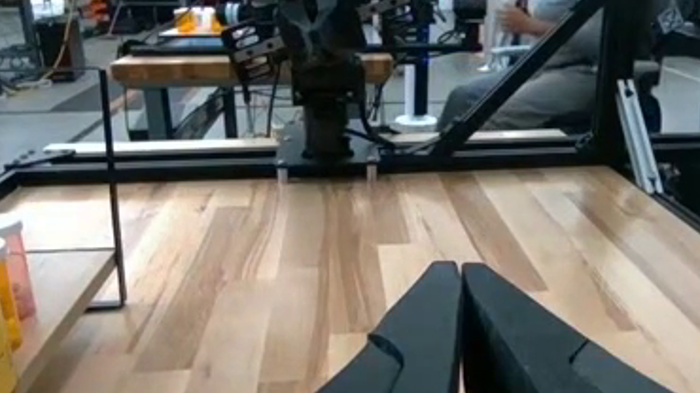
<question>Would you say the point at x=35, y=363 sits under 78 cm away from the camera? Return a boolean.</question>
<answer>True</answer>
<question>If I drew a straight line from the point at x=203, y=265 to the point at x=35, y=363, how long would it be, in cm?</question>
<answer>20.5 cm</answer>
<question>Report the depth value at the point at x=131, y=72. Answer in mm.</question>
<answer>1717 mm</answer>
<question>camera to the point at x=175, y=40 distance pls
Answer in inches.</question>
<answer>75.1 in</answer>
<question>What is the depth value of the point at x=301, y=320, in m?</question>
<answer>0.462 m</answer>
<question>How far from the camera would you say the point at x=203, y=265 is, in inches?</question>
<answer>21.8 in</answer>
